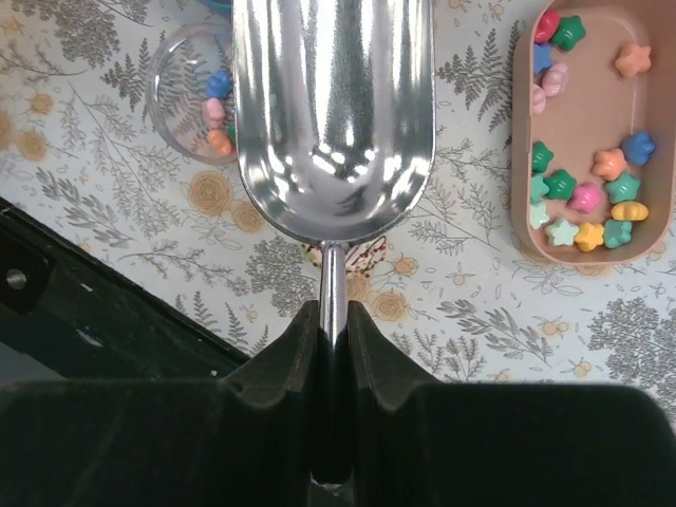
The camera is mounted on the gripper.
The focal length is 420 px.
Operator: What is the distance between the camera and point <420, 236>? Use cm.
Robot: It's roughly 35.4 cm from the lens.
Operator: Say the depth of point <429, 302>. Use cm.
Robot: 36.4 cm or so.
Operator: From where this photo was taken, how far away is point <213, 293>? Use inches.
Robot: Roughly 15.2 in from the viewpoint.
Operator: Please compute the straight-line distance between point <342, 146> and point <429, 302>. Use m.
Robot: Estimated: 0.269 m.
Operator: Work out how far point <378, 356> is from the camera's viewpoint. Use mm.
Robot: 94 mm from the camera.
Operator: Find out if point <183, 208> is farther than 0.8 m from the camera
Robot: no
